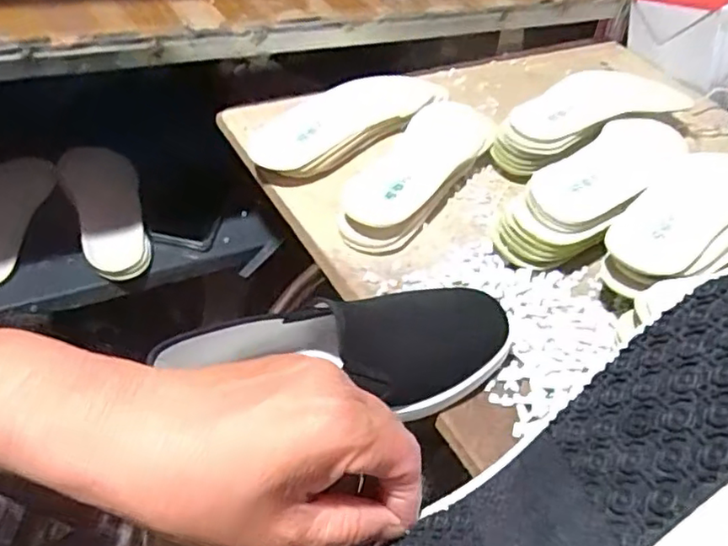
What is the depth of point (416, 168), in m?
0.587
